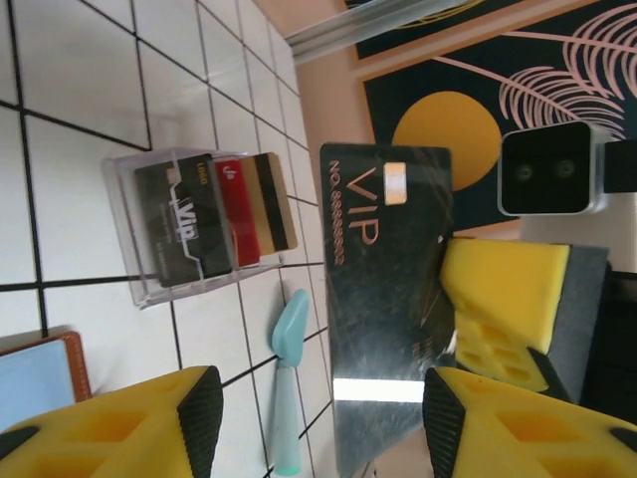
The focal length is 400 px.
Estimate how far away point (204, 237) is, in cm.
28.4
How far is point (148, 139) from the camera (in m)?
0.314
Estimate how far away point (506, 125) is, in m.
0.650
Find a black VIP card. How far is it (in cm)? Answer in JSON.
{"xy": [387, 300], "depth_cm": 11.0}
